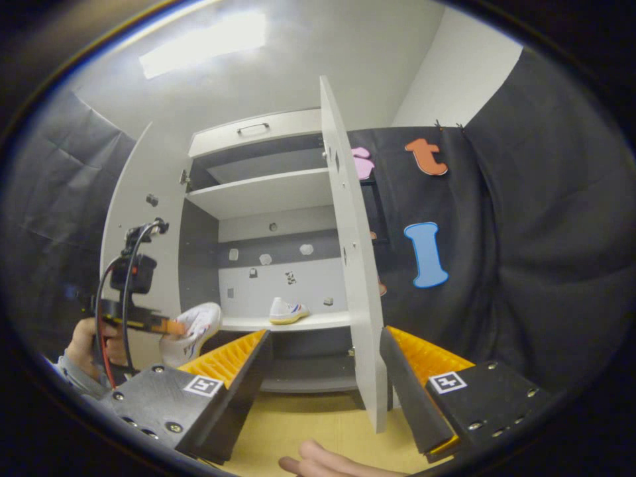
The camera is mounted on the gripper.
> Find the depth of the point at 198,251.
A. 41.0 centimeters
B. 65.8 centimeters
B. 65.8 centimeters
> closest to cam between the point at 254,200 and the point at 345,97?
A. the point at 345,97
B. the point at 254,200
B. the point at 254,200
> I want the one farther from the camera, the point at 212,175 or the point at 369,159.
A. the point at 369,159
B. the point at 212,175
A. the point at 369,159
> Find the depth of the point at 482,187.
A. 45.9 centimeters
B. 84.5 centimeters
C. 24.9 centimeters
B. 84.5 centimeters
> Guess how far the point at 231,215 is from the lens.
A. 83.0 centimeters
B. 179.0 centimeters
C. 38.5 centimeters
A. 83.0 centimeters
